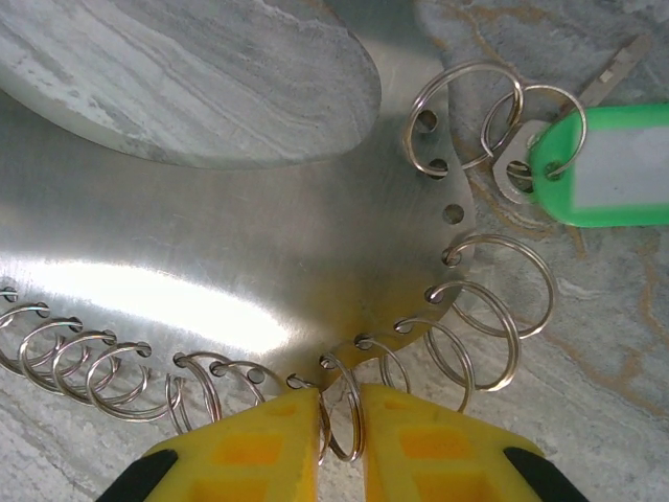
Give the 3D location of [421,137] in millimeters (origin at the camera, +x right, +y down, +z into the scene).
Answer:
(18, -24, 84)

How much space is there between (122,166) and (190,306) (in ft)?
0.123

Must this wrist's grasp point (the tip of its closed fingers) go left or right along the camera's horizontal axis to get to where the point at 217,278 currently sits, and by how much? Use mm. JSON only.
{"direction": "left", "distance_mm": 30}

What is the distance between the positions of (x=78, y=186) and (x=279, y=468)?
0.275 ft

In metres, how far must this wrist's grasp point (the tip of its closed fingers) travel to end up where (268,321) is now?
0.026

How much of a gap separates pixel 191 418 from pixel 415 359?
63 mm

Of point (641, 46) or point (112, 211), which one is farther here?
point (112, 211)

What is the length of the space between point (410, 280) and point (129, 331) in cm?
7.4

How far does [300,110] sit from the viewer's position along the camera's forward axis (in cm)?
8.7

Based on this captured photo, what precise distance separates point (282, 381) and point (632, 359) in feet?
0.260

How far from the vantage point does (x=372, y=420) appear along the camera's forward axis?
7.3cm

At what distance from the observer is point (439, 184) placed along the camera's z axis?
3.38 inches

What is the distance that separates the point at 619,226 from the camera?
82 mm

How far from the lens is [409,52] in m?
0.081

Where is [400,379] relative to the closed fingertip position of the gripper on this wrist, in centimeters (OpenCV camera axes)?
(1.4, -0.5, 0.3)

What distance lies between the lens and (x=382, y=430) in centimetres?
7.0

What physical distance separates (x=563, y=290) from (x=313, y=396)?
5.8 cm

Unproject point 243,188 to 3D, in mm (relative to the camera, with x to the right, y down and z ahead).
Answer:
(-21, -14, 93)

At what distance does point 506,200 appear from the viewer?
0.276ft

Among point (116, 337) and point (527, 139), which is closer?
point (527, 139)

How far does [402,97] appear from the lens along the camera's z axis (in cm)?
8.3

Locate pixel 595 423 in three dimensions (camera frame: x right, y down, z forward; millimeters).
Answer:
(58, 39, 91)

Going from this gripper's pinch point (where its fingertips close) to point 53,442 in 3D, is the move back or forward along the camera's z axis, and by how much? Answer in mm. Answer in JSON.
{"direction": "forward", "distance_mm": 27}

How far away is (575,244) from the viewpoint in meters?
0.084
